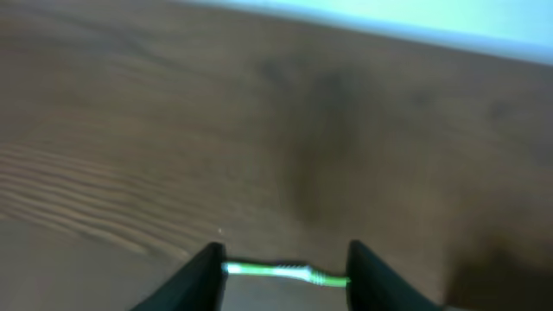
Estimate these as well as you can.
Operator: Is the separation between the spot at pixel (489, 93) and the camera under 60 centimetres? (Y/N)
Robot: Y
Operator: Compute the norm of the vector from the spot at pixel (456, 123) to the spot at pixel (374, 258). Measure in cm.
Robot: 31.0 centimetres
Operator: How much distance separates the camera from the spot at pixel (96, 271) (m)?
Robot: 0.274 metres
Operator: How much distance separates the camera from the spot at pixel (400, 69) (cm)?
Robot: 34.5 centimetres
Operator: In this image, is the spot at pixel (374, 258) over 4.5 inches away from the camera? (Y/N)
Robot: N
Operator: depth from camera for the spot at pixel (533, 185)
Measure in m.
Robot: 0.298 metres
